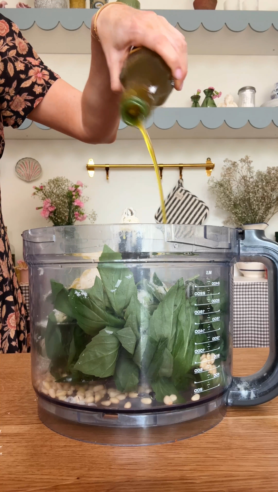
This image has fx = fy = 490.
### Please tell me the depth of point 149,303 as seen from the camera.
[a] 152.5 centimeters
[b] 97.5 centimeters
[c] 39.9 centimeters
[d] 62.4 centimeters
d

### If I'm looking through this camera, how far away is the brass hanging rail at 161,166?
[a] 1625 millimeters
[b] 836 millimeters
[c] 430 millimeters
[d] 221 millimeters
a

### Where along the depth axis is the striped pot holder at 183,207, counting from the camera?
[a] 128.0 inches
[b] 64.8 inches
b

